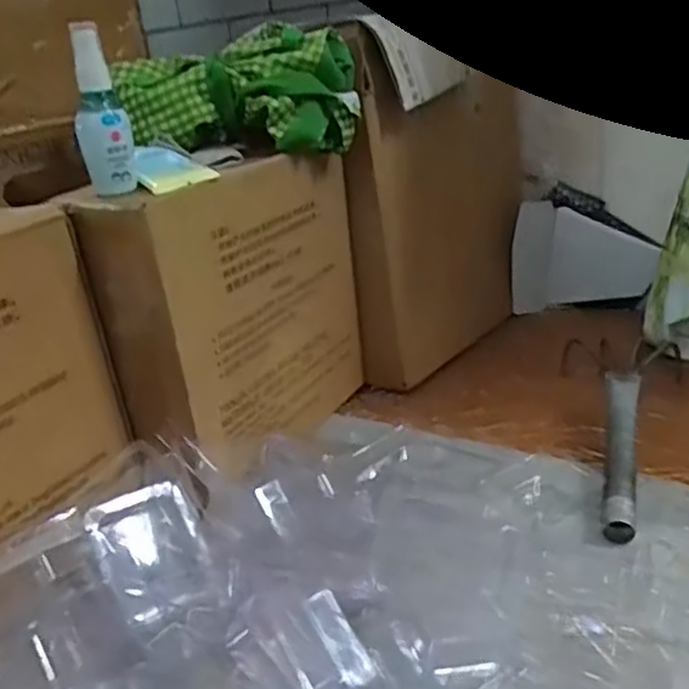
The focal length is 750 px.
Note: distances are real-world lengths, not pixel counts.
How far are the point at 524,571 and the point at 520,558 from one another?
0.60 inches

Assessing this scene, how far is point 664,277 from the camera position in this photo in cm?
81.7

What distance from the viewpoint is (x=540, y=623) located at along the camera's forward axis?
1.550 feet

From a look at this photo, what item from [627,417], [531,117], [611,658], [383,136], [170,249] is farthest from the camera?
[531,117]

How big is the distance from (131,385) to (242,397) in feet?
0.31

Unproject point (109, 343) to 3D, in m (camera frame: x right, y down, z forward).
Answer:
(-0.187, -0.001, 0.598)

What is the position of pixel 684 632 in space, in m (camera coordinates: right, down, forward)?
(0.212, 0.179, 0.463)

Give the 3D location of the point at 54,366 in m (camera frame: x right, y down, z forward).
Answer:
(-0.212, 0.016, 0.546)

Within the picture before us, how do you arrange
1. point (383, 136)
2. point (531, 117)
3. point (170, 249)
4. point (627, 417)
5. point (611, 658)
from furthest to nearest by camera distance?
point (531, 117) → point (383, 136) → point (627, 417) → point (170, 249) → point (611, 658)

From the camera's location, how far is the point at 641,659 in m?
0.45

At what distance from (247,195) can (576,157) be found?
1.753 ft

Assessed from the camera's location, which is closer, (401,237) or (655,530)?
(655,530)

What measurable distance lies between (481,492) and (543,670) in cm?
17.5

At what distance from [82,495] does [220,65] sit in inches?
15.35

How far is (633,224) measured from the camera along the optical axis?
3.197 feet

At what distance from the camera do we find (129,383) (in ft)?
2.02

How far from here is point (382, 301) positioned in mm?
803

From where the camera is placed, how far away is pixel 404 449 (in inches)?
25.63

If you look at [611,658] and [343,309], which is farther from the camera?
[343,309]

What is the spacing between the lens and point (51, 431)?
55.6 centimetres

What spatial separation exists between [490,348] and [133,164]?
1.767ft

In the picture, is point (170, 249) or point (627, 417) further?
point (627, 417)

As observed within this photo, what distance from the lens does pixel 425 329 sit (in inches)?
33.20
